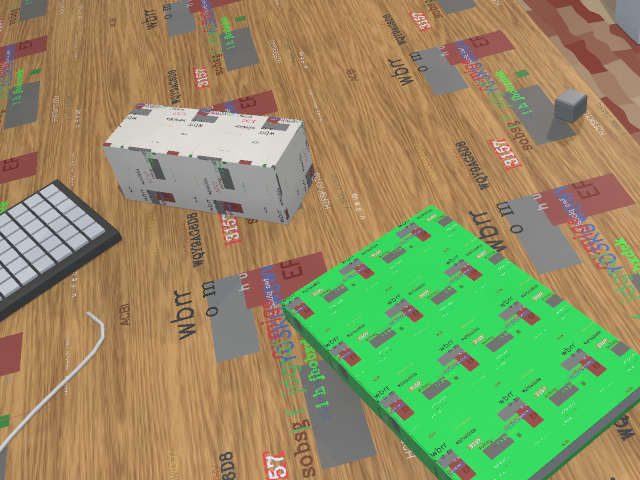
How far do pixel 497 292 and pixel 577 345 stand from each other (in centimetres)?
7.7

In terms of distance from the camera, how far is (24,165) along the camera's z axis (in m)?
0.91

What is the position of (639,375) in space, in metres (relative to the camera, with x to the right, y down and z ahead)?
(0.225, 0.096, 0.561)

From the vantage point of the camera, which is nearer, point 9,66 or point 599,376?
point 599,376

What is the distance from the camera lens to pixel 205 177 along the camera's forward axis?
0.76m

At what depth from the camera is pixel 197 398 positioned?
639mm

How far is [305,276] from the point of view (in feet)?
2.35

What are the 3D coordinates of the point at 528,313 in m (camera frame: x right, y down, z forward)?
(0.161, 0.057, 0.615)

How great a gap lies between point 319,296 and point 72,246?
265 millimetres

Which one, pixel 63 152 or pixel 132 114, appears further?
pixel 63 152

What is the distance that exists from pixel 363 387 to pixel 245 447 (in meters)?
0.10

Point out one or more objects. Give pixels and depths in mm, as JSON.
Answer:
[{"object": "box", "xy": [212, 161], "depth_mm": 740}]

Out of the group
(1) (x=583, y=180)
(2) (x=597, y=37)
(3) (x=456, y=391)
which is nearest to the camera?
(3) (x=456, y=391)

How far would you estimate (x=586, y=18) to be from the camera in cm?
208.6

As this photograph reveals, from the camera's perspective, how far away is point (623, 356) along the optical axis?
574mm

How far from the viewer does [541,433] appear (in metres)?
0.54

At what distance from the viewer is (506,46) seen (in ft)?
3.02

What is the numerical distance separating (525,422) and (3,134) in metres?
0.71
